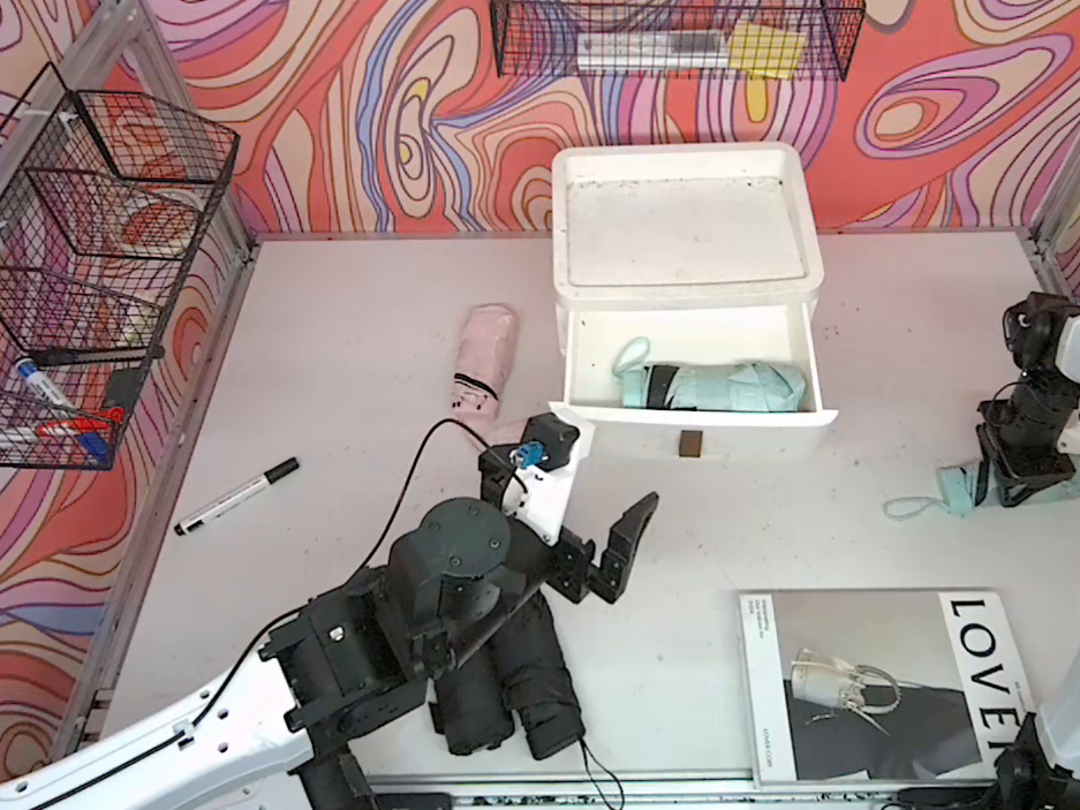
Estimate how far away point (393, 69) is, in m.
1.07
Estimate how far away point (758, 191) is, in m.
0.94
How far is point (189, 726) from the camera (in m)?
0.48
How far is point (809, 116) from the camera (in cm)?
112.9
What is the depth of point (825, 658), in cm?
81.0
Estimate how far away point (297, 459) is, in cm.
99.1
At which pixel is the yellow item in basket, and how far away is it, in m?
(760, 46), 0.924 m
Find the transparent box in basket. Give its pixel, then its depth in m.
(604, 51), 0.834 m
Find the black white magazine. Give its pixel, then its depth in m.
(840, 687), 0.797 m
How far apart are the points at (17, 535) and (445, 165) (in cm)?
65.4
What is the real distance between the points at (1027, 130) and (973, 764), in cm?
79.4
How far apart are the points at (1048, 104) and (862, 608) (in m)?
0.71
